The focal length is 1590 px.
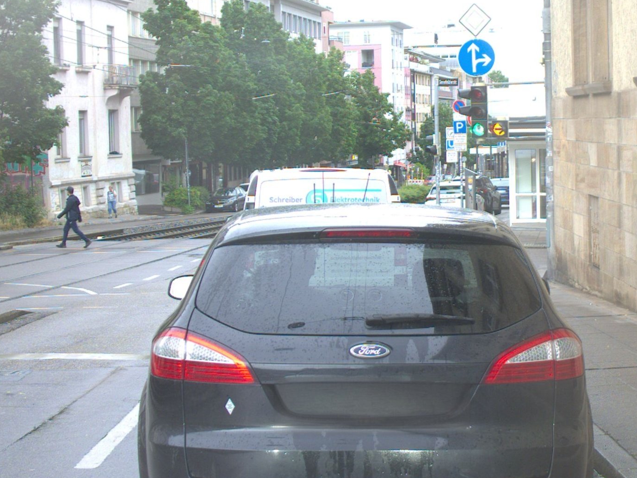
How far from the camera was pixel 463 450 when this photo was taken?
544 centimetres

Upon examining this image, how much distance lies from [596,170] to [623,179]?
7.18 ft

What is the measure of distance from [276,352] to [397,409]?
466mm

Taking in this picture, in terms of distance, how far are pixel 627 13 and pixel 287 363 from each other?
1409cm

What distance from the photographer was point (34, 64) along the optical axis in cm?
6346

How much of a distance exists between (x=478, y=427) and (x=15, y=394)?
25.1 ft

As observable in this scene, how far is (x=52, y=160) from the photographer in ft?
239

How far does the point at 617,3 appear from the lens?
66.2 ft

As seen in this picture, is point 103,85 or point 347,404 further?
point 103,85

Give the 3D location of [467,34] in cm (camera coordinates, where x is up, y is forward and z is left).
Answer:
(316, 2452, -232)

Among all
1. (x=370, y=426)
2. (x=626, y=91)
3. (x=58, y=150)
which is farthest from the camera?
(x=58, y=150)

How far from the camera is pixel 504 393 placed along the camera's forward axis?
553 centimetres

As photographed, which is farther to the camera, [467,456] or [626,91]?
[626,91]

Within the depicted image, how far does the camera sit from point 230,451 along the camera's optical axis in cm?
553

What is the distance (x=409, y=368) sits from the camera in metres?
5.52

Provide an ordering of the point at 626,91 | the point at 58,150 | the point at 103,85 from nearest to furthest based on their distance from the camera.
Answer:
the point at 626,91
the point at 58,150
the point at 103,85

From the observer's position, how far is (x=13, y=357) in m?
15.3

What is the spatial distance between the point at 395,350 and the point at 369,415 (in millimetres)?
241

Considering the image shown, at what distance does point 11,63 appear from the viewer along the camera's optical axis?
6268cm

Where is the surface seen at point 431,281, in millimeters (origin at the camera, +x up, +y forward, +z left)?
(-147, 5533, -396)

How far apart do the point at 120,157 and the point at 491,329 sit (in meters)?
75.5

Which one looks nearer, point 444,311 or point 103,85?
point 444,311

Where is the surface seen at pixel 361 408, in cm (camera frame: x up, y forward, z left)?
(-58, 550, -15)
